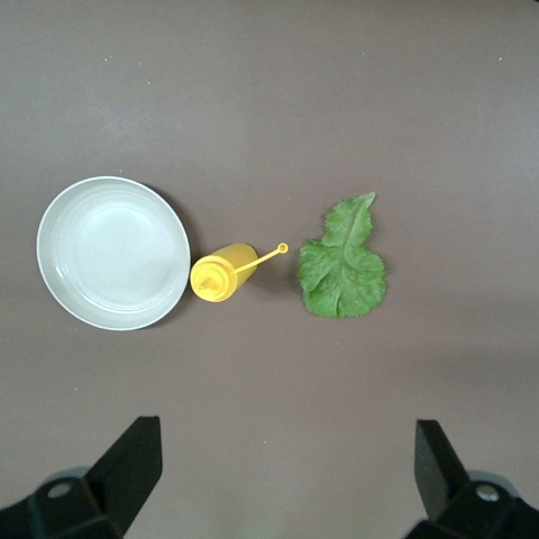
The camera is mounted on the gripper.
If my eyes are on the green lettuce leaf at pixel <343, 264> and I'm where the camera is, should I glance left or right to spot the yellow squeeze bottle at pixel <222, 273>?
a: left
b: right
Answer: a: left
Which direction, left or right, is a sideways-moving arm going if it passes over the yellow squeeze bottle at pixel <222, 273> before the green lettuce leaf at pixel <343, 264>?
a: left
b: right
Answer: b: right
